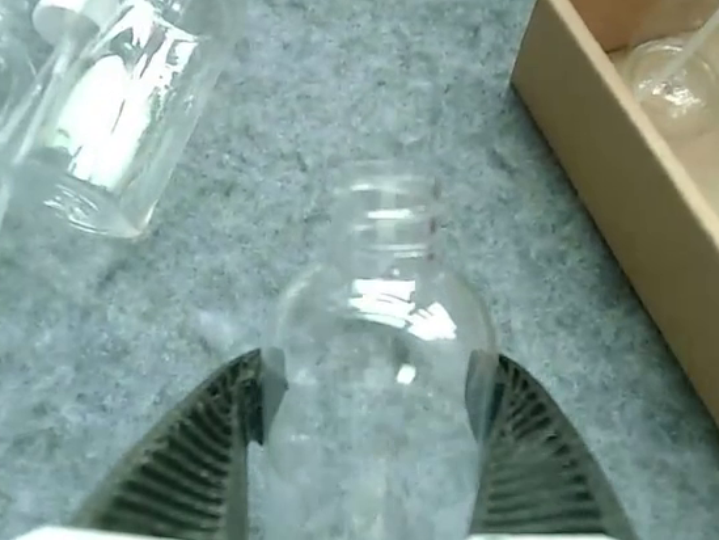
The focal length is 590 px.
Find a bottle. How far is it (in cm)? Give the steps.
Pixel: (362, 481)
Edge pixels: (265, 364), (497, 364)
Size in the image = 497 - 265 = 232 px
Real size ≈ 4.4 cm
Depth = focal length · real size / size in the image = 590 · 4.4 / 232 = 11.2 cm
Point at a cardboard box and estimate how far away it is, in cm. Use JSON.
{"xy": [680, 209], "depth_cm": 14.6}
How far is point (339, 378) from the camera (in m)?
0.11
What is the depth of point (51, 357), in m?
0.16
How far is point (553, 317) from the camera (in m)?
0.17
